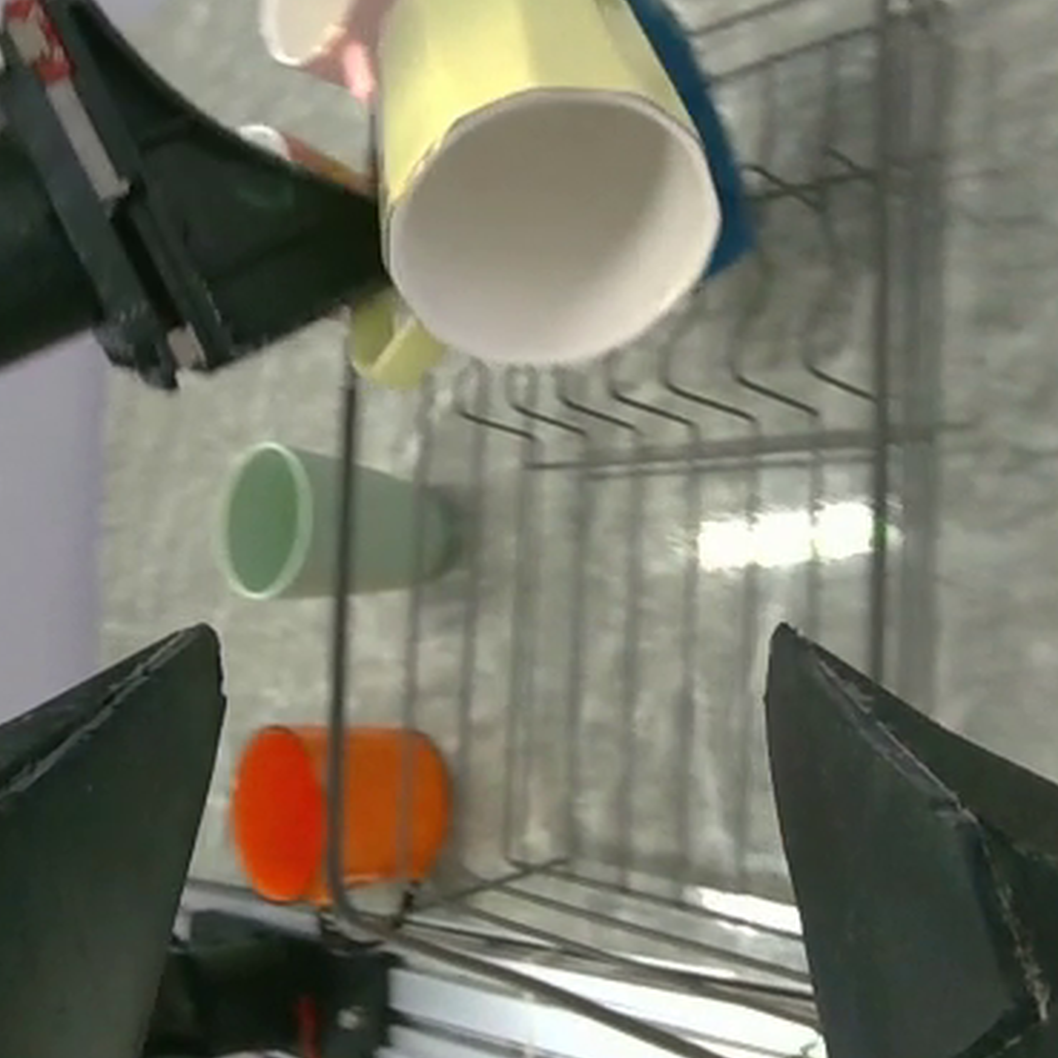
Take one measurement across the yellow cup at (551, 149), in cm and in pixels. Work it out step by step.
True span ≈ 7.5 cm
Edge pixels: (382, 149), (701, 149)
Span in the image = 701 − 382 = 319 px
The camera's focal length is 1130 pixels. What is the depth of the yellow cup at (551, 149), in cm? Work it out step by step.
Depth = focal length × true span / span in the image = 1130 × 7.5 / 319 = 26.6 cm
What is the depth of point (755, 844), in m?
0.476
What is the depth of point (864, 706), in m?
0.111
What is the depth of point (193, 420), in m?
0.830
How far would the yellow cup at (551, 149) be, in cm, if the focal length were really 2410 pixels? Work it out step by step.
Depth = focal length × true span / span in the image = 2410 × 7.5 / 319 = 56.7 cm
